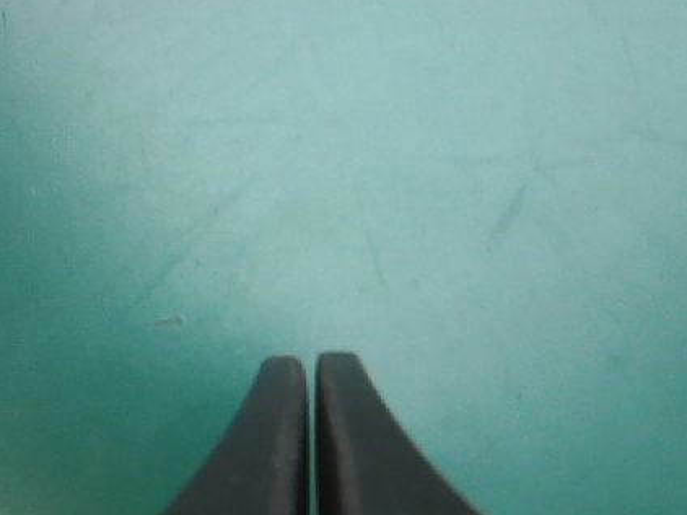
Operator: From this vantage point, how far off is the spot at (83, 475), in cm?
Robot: About 20.7 centimeters.
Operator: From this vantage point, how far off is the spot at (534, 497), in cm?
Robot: About 21.7 centimeters.
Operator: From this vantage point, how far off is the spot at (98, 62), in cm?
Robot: About 22.3 centimeters.
